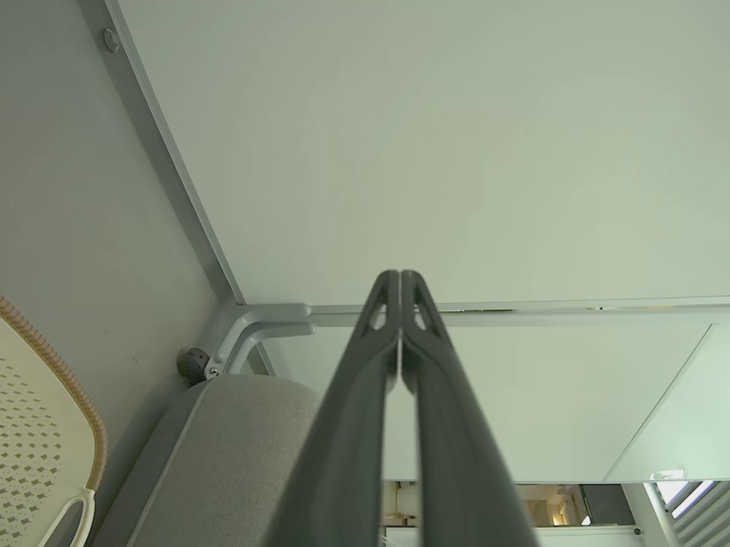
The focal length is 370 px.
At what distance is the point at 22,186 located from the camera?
474 mm

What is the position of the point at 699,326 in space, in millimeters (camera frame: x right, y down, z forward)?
(754, 120, 782)

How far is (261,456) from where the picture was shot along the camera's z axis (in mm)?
570

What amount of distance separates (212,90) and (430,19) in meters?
0.347

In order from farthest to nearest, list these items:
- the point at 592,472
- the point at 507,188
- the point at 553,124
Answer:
1. the point at 592,472
2. the point at 507,188
3. the point at 553,124

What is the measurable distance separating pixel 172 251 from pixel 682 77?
91.7 cm

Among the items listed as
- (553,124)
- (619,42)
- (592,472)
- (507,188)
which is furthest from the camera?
(592,472)

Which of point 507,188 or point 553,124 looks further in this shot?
point 507,188

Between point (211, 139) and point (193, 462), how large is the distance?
51.6 centimetres

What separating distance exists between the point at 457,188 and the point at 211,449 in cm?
58.6

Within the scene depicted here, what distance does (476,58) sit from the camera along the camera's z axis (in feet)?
1.722

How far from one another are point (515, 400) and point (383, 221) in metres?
0.661

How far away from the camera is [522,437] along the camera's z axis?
113.5 cm

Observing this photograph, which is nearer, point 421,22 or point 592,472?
point 421,22

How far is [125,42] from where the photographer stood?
0.551 metres

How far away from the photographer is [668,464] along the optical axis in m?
1.191

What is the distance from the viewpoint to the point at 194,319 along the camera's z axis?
0.828 meters

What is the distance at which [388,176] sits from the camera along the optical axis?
2.165 ft

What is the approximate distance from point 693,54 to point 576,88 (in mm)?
159

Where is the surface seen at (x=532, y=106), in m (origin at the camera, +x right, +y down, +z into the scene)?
(0.261, -0.260, 0.558)

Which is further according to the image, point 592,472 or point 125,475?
point 592,472

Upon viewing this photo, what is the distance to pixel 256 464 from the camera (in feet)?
1.842

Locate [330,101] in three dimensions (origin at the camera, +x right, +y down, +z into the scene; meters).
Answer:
(-0.054, -0.272, 0.586)
